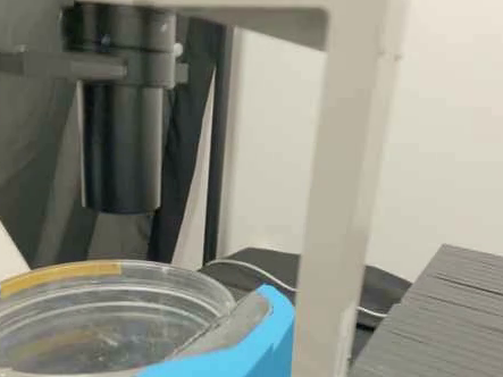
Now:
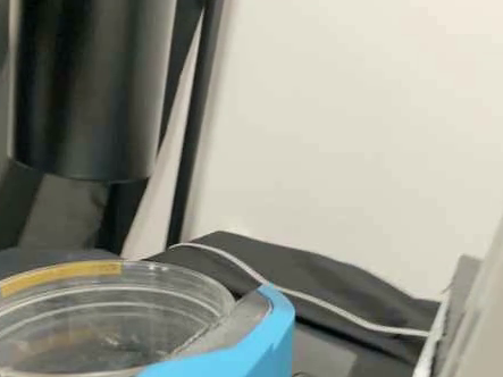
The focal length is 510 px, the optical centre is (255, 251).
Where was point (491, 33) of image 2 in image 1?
[464, 55]
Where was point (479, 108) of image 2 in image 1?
[463, 121]
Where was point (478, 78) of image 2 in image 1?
[458, 95]
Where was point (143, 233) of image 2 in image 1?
[182, 261]
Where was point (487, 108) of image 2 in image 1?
[470, 120]
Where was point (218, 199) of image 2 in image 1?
[243, 224]
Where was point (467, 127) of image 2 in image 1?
[454, 139]
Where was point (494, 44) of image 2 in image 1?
[468, 64]
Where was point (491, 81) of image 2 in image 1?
[469, 96]
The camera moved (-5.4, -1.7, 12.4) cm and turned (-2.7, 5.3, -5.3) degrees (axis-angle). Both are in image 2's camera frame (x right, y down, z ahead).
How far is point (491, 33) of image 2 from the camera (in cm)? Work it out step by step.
Same point in image 1: (464, 55)
Lens distortion: small
Without the rotation = (464, 55) rotated by (2.7, -5.3, 5.3) degrees = (432, 52)
Shift in x = 432 - 491 = -59 px
Pixels from centre = 432 - 255 = 177 px
Depth = (focal length * move right - pixels from centre * move ahead) / shift = (510 * (-5.4) - 177 * 12.4) / (-59) = (-2754 - 2194.8) / (-59) = -4948.8 / (-59) = 83.9 cm
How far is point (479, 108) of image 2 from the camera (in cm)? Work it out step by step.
Same point in image 1: (463, 121)
Lens distortion: small
Without the rotation = (463, 121) rotated by (2.7, -5.3, 5.3) degrees = (424, 117)
Shift in x = 424 - 479 = -55 px
Pixels from centre = 424 - 255 = 169 px
Depth = (focal length * move right - pixels from centre * move ahead) / shift = (510 * (-5.4) - 169 * 12.4) / (-55) = (-2754 - 2095.6) / (-55) = -4849.6 / (-55) = 88.2 cm
